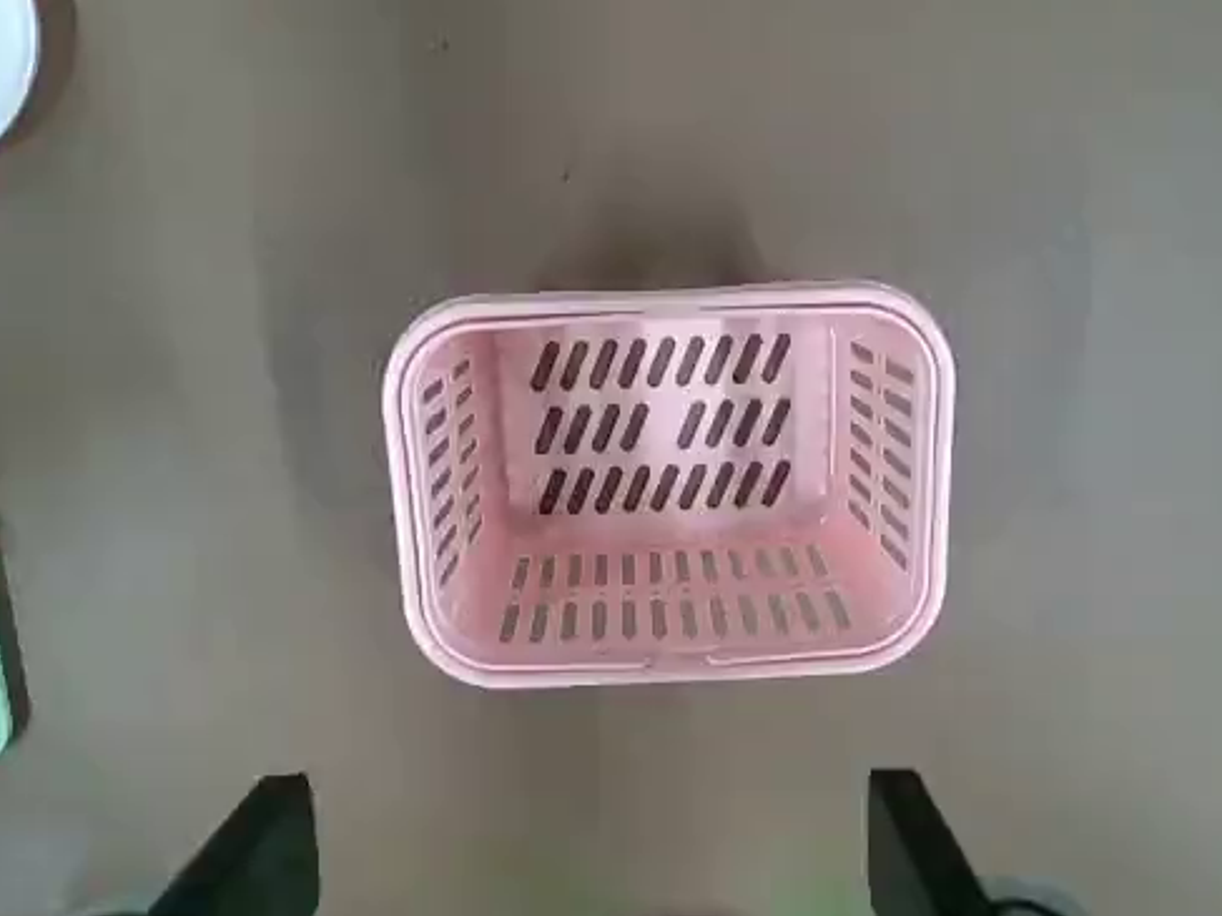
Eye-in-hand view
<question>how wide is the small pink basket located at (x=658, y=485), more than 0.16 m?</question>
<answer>Yep</answer>
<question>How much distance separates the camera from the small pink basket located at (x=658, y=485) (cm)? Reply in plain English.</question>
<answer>The camera sees the small pink basket located at (x=658, y=485) at a depth of 63.3 cm.</answer>
